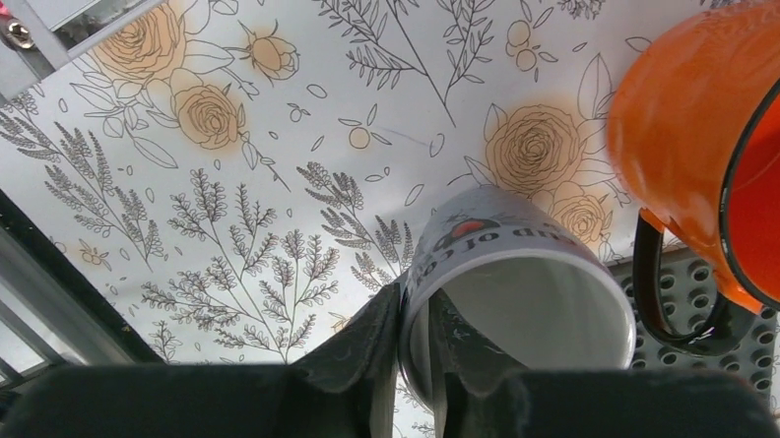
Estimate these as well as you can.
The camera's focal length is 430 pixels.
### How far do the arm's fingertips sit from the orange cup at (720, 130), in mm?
101 millimeters

